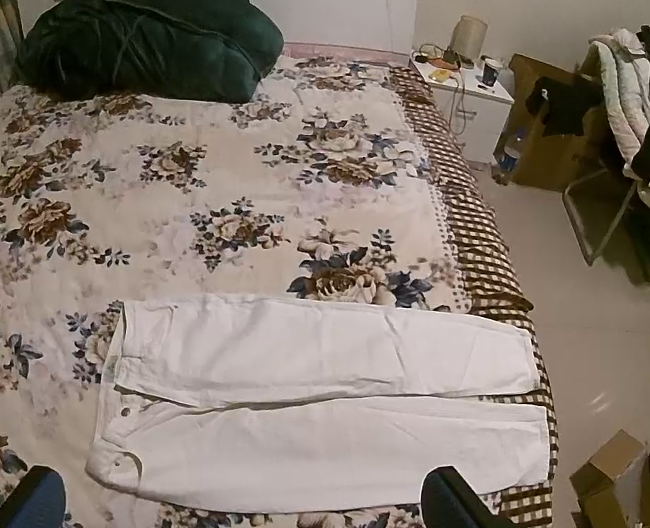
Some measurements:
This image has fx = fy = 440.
Input: please estimate depth for the dark green duvet at <145, 38>
I need it in cm. Round it. Answer in JSON.
Output: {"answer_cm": 122}
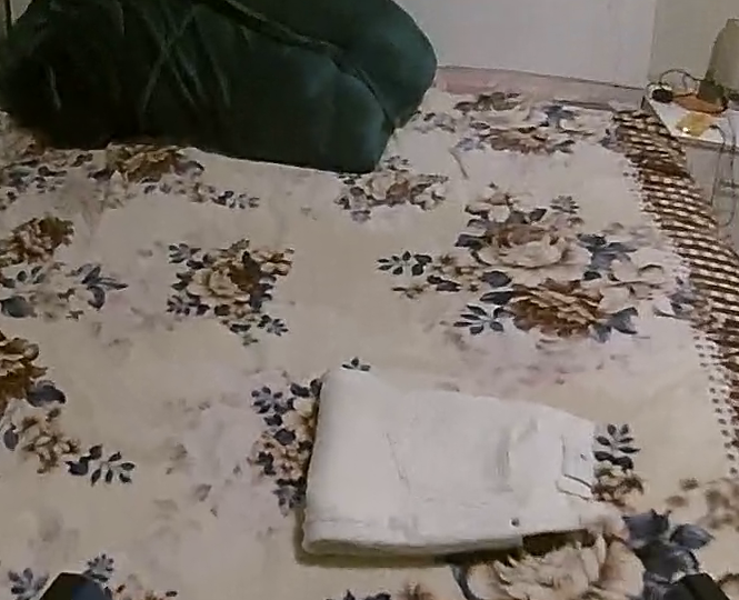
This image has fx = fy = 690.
Input: please estimate depth for the dark green quilt at <213, 47>
I need it in cm. Round it. Answer in JSON.
Output: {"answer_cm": 123}
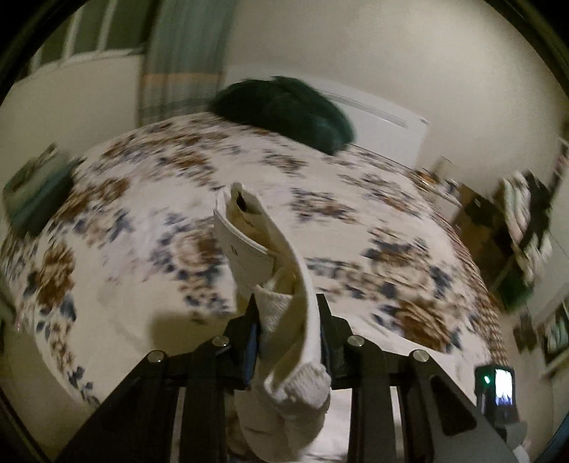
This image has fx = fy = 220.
Input: please estimate depth for the surface at <459, 207>
I need it in cm. Round it. Answer in JSON.
Output: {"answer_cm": 138}
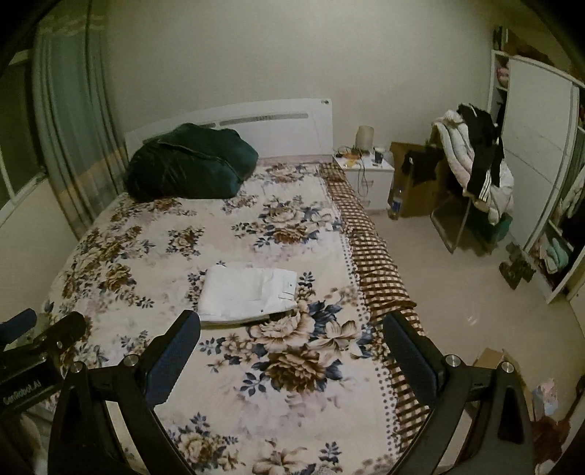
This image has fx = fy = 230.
Input: please estimate depth for the surface at <142, 123>
I need it in cm. Round it. Answer in JSON.
Output: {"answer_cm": 136}
